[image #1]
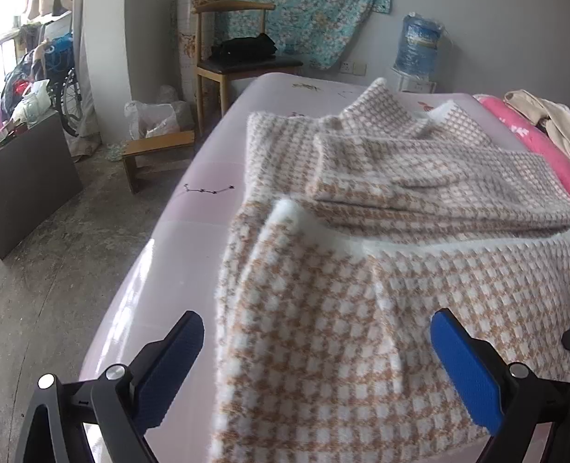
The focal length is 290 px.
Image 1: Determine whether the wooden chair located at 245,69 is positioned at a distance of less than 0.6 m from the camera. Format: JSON {"answer": false}
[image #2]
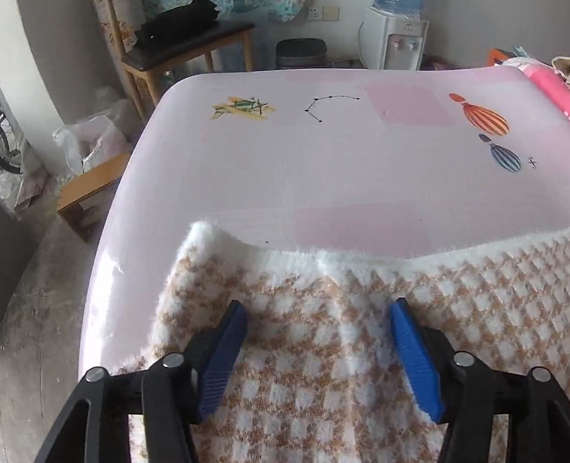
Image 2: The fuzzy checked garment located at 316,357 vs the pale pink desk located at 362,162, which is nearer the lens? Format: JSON {"answer": "fuzzy checked garment"}
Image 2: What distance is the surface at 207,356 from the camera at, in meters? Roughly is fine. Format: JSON {"answer_m": 0.08}
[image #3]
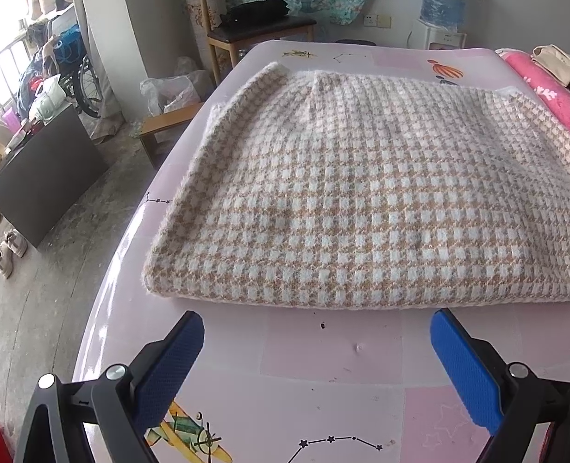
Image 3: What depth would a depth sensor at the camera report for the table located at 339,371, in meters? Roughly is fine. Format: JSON {"answer_m": 0.17}
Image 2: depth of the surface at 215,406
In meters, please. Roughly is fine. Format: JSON {"answer_m": 0.07}
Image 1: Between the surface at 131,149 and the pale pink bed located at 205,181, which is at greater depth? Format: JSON {"answer": "surface at 131,149"}
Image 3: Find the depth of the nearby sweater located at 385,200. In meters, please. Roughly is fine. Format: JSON {"answer_m": 0.19}
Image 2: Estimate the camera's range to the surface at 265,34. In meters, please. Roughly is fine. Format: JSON {"answer_m": 1.19}
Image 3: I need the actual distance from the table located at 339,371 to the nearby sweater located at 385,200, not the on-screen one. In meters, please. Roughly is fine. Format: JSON {"answer_m": 0.12}
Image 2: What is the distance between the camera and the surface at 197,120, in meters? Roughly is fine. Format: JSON {"answer_m": 0.28}
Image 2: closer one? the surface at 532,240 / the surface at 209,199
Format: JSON {"answer": "surface at 532,240"}
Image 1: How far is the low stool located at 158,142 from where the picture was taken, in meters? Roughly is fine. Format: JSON {"answer_m": 0.98}
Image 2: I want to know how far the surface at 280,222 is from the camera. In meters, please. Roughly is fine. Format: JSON {"answer_m": 0.20}
